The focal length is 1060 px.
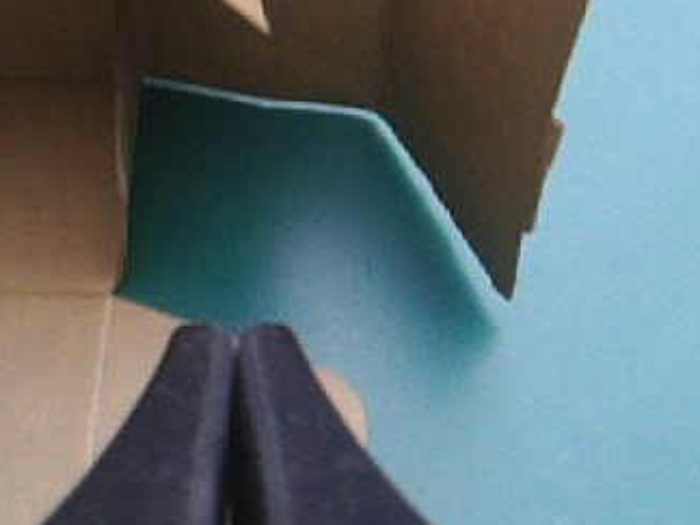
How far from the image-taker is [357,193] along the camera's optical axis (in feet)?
1.427

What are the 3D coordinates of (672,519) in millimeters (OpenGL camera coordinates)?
(107, -85, -393)

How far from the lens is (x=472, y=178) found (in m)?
0.384

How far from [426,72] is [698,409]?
0.153 meters

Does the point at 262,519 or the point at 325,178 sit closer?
the point at 262,519

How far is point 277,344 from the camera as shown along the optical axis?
0.115 metres

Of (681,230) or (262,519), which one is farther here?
(681,230)

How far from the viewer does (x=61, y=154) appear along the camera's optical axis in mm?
418

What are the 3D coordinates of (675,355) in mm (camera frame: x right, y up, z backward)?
(116, -32, -415)

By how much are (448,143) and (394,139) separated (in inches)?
2.38

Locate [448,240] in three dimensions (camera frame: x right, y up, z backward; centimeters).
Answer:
(3.8, 0.9, -43.0)

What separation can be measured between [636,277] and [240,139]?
162mm

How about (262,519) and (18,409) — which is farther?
(18,409)

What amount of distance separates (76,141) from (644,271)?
22.6 centimetres

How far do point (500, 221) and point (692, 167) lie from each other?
0.352 ft

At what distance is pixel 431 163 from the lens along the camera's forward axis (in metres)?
0.416

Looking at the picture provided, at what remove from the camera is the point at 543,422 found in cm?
40.5

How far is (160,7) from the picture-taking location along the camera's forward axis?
1.271 ft

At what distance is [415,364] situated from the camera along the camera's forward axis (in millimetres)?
409

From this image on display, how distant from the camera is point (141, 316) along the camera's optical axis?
393mm

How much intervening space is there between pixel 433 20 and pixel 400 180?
0.100 metres
